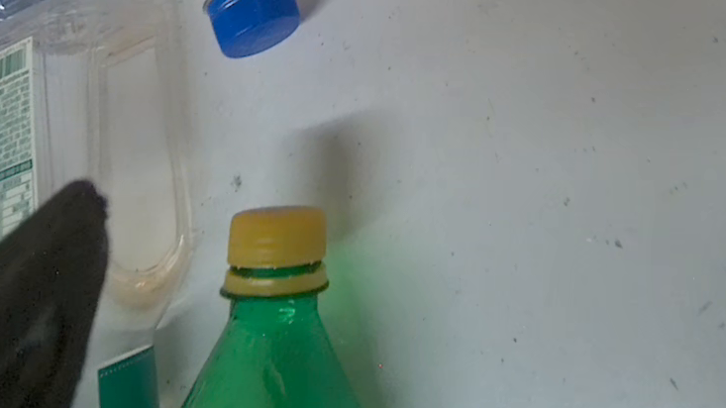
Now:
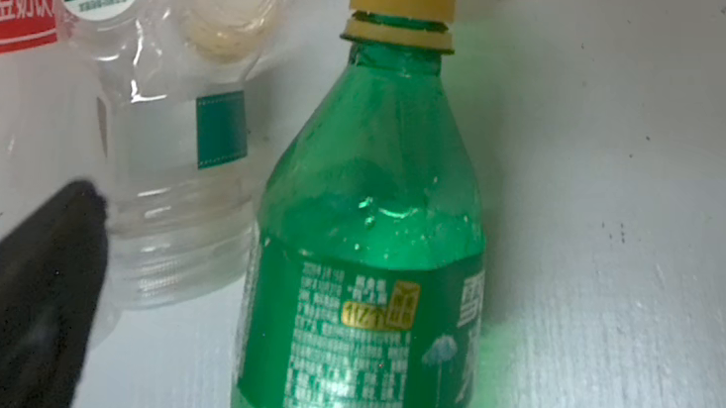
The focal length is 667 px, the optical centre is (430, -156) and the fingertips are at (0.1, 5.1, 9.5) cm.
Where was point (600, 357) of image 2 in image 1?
out of view
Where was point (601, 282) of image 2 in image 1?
out of view
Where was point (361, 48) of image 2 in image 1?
[237, 303]
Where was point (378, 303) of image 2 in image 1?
out of view
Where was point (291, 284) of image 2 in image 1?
out of view
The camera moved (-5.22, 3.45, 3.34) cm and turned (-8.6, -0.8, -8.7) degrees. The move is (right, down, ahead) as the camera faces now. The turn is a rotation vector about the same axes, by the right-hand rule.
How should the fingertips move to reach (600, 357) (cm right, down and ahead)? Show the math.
Same point in image 1: out of view, so can't triangulate
Depth by eye ≈ 18.1 cm
Right of the camera ≈ 4.6 cm
Down from the camera ≈ 13.0 cm
From the fingertips = (right, down, depth) − fingertips = (4.6, 13.0, 18.1) − (0.1, 5.1, 9.5) = (4.5, 7.9, 8.6) cm
Between the fingers? no
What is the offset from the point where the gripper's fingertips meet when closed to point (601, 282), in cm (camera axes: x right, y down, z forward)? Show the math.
Same point in image 1: out of view, so can't triangulate
Depth by eye ≈ 18.5 cm
Right of the camera ≈ 4.7 cm
Down from the camera ≈ 11.4 cm
From the fingertips = (right, down, depth) − fingertips = (4.7, 11.4, 18.5) − (0.1, 5.1, 9.5) = (4.6, 6.3, 9.0) cm
Between the fingers? no
